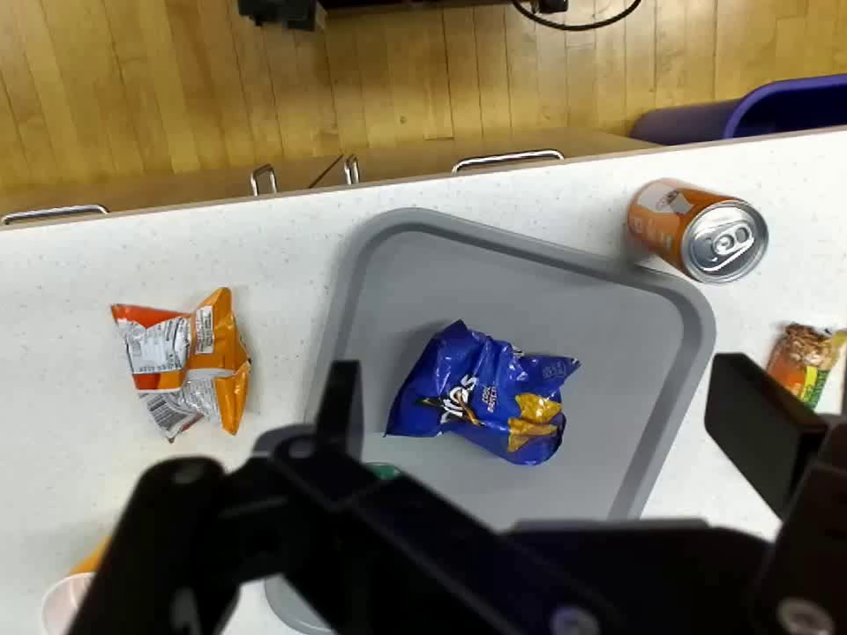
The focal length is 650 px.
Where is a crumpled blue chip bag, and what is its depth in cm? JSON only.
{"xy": [480, 395], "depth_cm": 50.1}
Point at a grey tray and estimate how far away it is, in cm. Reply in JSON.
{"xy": [408, 290], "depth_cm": 51.5}
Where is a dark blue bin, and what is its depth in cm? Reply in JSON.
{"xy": [813, 100], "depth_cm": 99.7}
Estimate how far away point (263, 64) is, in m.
1.306
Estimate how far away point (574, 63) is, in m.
1.346
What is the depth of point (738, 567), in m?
0.088
